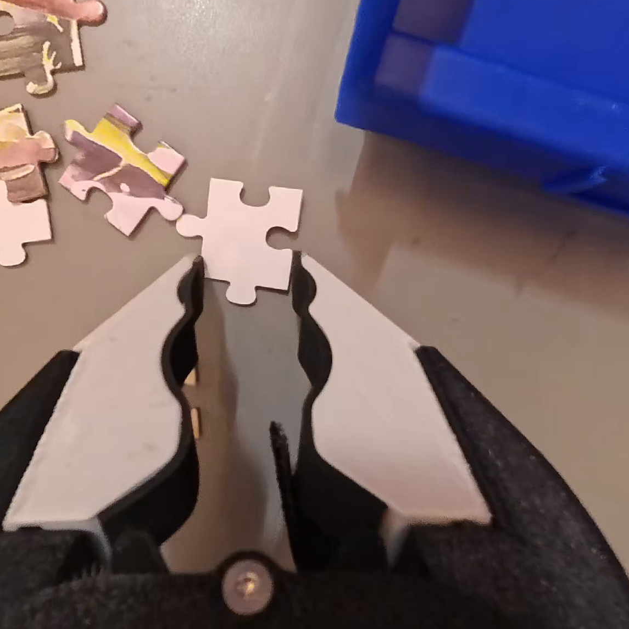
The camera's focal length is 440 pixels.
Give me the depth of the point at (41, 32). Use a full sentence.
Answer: The distance between the lens and the point at (41, 32) is 14 centimetres.
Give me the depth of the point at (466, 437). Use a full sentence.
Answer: The distance between the lens and the point at (466, 437) is 8 centimetres.
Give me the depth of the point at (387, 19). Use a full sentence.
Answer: The distance between the lens and the point at (387, 19) is 9 centimetres.
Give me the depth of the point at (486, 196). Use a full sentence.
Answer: The distance between the lens and the point at (486, 196) is 16 centimetres.
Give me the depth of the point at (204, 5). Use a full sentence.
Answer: The distance between the lens and the point at (204, 5) is 14 centimetres.
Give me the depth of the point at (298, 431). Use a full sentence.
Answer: The distance between the lens and the point at (298, 431) is 16 centimetres.
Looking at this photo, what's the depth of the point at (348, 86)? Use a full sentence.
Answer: The camera sees the point at (348, 86) at a depth of 10 centimetres.
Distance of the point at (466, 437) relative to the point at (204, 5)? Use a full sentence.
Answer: The 3D distance between the point at (204, 5) and the point at (466, 437) comes to 15 centimetres.
